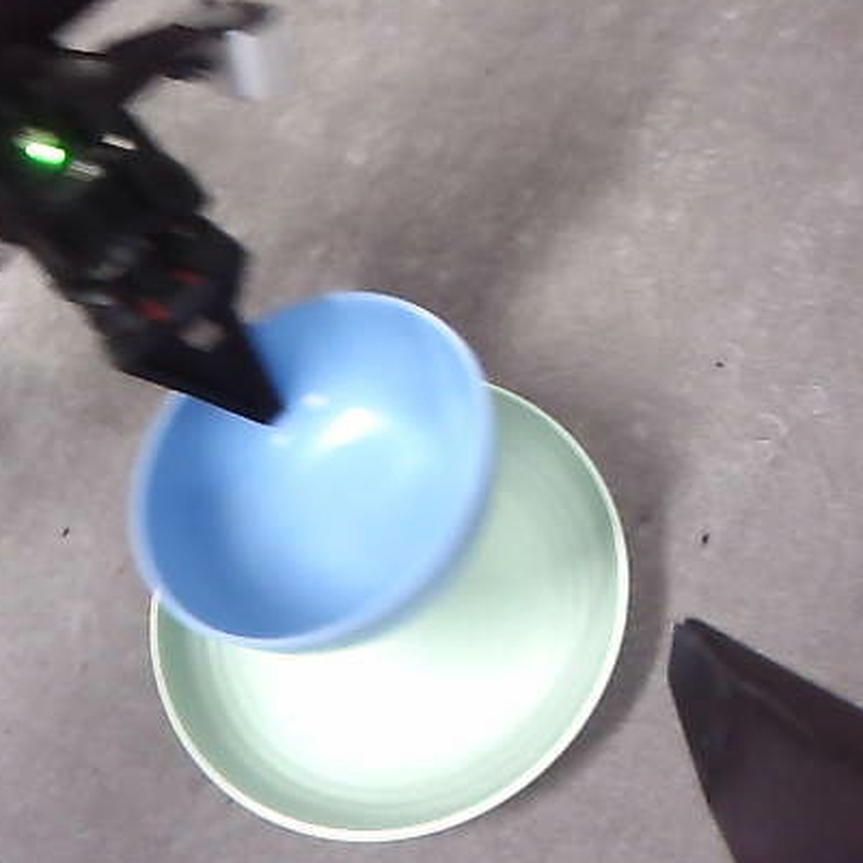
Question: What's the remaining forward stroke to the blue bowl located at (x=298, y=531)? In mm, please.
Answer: about 218mm

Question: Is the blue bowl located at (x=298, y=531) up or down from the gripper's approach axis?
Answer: down

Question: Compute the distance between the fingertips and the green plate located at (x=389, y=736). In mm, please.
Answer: about 280mm

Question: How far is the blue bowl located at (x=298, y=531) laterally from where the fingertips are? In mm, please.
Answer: left by 6mm

